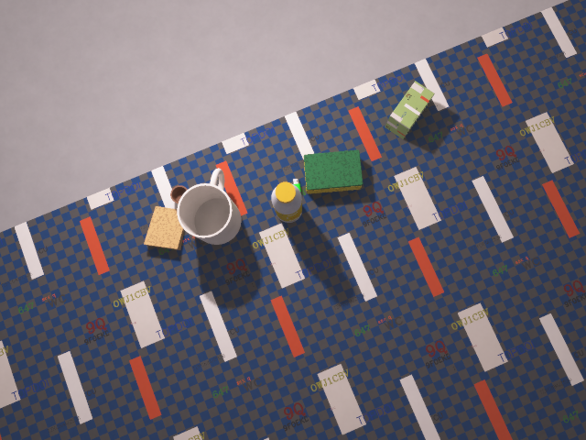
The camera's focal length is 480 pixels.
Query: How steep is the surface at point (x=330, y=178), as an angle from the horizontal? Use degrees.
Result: 0°
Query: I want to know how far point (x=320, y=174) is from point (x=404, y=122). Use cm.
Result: 16.6 cm
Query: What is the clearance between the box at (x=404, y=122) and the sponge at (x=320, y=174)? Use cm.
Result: 7.4 cm
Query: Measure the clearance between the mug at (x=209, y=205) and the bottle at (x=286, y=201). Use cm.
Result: 6.2 cm
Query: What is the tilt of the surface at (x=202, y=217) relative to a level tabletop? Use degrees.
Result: 0°
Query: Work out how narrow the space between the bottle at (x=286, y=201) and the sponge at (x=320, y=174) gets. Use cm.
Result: 1.9 cm
